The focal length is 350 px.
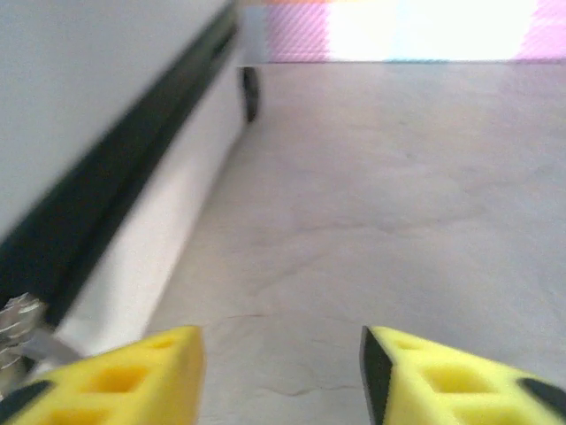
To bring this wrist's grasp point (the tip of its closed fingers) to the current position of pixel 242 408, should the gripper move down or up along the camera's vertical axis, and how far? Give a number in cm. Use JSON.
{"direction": "down", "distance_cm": 7.0}

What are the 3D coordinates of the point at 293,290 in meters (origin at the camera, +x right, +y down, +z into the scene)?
(0.010, 0.053, 0.239)

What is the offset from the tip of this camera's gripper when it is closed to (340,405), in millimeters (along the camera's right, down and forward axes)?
(31, 68, 92)

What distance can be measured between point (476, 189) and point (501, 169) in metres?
0.04

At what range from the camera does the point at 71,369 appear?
69mm

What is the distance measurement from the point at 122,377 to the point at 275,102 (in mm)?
409

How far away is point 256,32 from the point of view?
51.5cm

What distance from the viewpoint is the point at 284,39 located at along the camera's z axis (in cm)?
51.6

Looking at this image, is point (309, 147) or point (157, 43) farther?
point (309, 147)

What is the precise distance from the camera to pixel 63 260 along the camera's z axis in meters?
0.12

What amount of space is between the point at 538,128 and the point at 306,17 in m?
0.33

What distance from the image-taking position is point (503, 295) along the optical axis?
0.739 ft

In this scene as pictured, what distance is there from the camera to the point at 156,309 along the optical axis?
23.4 cm

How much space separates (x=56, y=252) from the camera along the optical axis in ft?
0.40

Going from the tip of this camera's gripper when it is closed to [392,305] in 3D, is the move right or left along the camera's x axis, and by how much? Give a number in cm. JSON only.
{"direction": "right", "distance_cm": 7.2}

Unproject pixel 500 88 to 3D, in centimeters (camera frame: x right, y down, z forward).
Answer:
(27.8, -15.7, 43.1)

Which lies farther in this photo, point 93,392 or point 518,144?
point 518,144

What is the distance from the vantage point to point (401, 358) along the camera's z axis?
7.2cm

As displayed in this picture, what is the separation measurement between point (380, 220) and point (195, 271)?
15.0 cm

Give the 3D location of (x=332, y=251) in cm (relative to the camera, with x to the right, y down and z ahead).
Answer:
(4.1, 2.9, 26.1)

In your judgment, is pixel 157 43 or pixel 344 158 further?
pixel 344 158

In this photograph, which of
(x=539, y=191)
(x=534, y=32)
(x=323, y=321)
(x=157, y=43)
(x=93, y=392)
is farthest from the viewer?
(x=534, y=32)

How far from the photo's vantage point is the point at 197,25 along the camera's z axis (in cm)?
23.6

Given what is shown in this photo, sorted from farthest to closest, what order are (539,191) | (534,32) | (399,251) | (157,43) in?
(534,32) > (539,191) > (399,251) > (157,43)

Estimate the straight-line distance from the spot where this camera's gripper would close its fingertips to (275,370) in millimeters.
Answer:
121

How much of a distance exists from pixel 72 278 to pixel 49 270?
11 mm

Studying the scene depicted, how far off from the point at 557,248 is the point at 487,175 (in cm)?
8.7
